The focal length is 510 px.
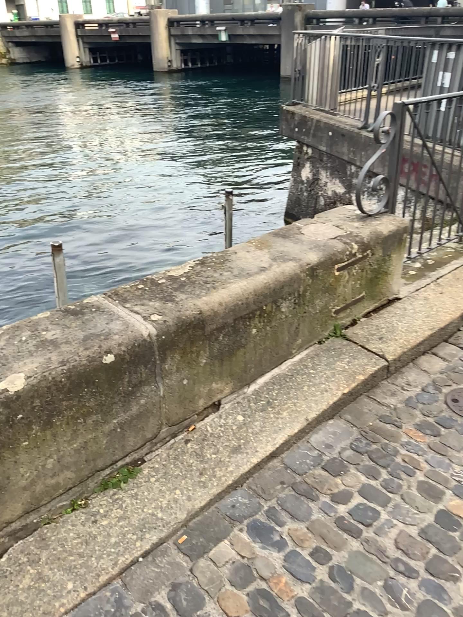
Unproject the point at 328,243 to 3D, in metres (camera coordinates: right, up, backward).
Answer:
(0.49, 0.29, -2.56)

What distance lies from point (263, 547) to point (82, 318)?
101 cm

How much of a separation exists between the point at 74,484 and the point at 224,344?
76cm

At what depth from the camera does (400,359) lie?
2445 mm

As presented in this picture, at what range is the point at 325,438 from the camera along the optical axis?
2.12m

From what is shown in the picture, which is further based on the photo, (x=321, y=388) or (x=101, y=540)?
(x=321, y=388)

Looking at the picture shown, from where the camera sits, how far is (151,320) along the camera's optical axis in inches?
73.7

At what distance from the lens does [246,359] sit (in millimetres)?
2240

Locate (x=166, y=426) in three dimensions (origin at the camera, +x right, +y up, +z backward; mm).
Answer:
(-262, -511, -2102)

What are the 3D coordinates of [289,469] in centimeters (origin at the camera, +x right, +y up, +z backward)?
(23, -65, -198)

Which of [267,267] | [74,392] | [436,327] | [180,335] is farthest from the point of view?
[436,327]

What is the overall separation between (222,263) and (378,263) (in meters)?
0.83

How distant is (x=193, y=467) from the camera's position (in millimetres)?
1950

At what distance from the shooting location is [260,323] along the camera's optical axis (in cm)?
223

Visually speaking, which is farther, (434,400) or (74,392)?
(434,400)

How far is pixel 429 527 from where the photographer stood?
67.2 inches

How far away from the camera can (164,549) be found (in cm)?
169

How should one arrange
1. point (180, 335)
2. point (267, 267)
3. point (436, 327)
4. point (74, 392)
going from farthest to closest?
1. point (436, 327)
2. point (267, 267)
3. point (180, 335)
4. point (74, 392)

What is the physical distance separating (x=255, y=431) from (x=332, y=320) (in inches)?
30.3

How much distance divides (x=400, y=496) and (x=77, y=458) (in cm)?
116

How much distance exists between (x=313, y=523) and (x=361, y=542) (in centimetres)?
17

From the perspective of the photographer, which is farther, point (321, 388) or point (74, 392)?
point (321, 388)

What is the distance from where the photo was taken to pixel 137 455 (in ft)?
6.56
